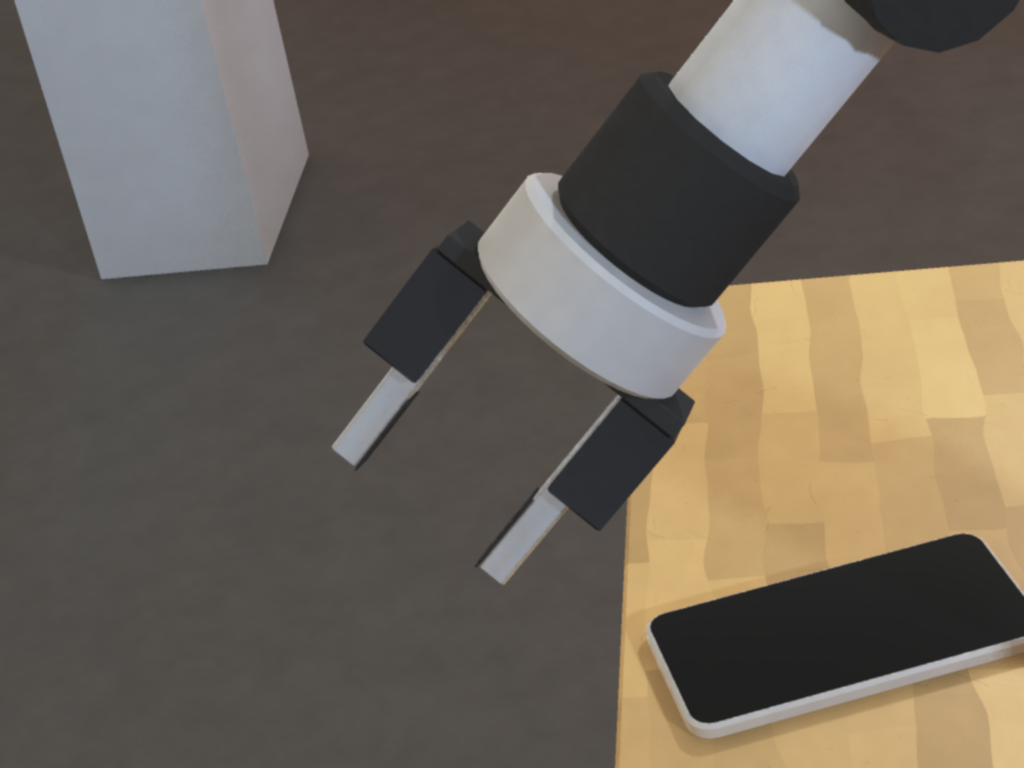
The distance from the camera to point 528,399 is 229 centimetres.
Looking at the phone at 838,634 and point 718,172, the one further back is the phone at 838,634.
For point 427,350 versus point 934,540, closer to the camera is point 427,350.
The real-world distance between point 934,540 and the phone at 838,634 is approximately 7 centimetres.
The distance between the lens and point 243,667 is 194 centimetres.
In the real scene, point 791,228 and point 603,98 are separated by 56 centimetres, point to point.
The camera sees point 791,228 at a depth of 255 centimetres.
